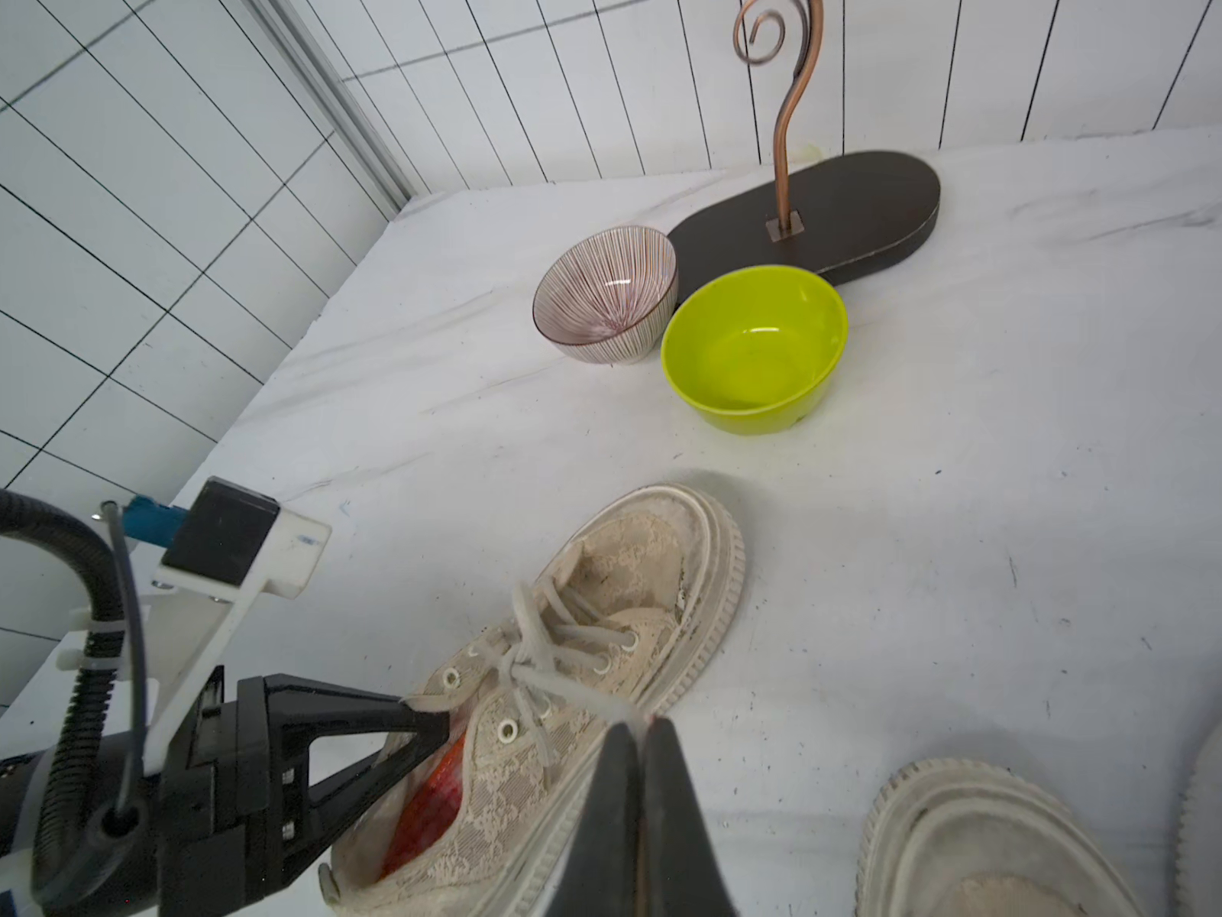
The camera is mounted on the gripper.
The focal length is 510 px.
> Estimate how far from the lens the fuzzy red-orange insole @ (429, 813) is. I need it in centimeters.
It's 22.8 cm away.
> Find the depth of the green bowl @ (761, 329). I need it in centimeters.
I'd estimate 36.7 cm.
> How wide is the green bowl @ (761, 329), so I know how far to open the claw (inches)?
It's about 4.3 in across.
